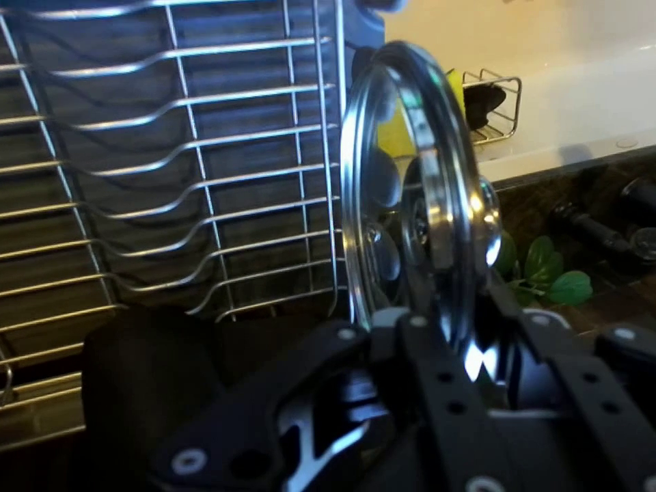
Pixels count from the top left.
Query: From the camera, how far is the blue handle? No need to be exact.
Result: I don't see the blue handle anywhere in the frame.
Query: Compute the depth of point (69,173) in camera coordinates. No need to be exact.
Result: It's roughly 36 cm from the lens.
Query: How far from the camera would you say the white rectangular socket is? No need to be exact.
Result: I can't spot any white rectangular socket.
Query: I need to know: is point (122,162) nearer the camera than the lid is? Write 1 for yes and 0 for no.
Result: 0
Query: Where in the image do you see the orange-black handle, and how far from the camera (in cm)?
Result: This image doesn't seem to have an orange-black handle in it.
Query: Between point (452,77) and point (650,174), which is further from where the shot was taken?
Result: It would be point (650,174).
